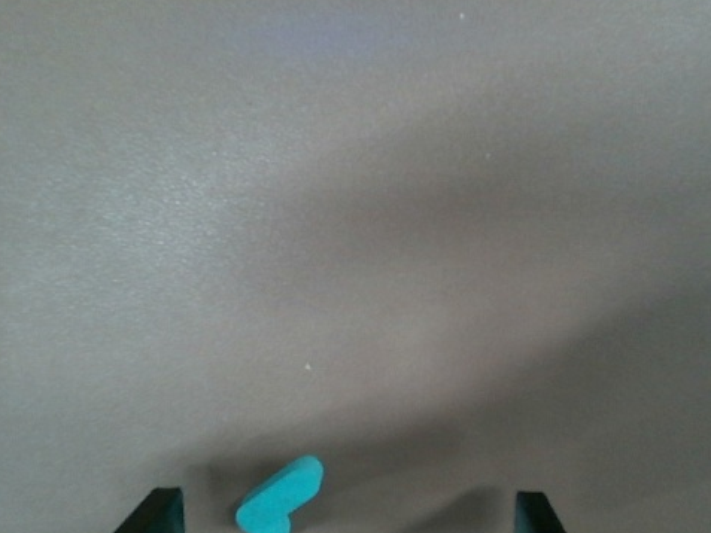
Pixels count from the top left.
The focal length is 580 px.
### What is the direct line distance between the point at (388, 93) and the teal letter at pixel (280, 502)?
~0.11 meters

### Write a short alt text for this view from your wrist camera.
A small teal piece lies on a plain grey surface near the dark tips of a gripper.

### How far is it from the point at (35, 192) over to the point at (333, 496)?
Approximately 0.11 meters.

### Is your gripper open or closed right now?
My gripper is open, with its two fingertips well apart.

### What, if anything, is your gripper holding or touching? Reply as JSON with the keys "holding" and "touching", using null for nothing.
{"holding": null, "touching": null}

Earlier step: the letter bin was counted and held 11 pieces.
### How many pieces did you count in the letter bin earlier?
11 pieces

